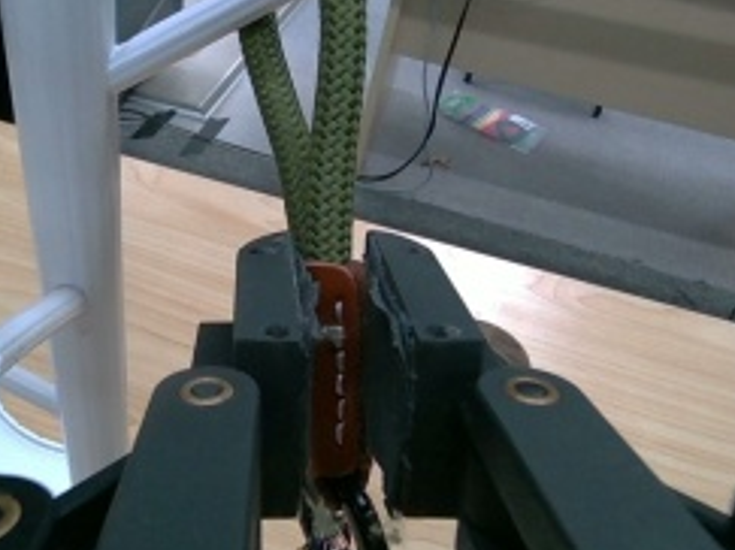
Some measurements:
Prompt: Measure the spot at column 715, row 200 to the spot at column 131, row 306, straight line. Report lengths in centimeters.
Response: My estimate is 183.3 cm.

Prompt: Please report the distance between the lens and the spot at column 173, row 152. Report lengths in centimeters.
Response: I'd say 149.6 cm.

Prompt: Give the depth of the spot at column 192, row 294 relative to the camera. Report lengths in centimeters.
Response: 33.7 cm.

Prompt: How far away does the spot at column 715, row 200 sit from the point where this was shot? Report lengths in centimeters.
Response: 183.5 cm, roughly.

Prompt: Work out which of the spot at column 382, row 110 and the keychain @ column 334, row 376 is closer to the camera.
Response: I'd say the keychain @ column 334, row 376.

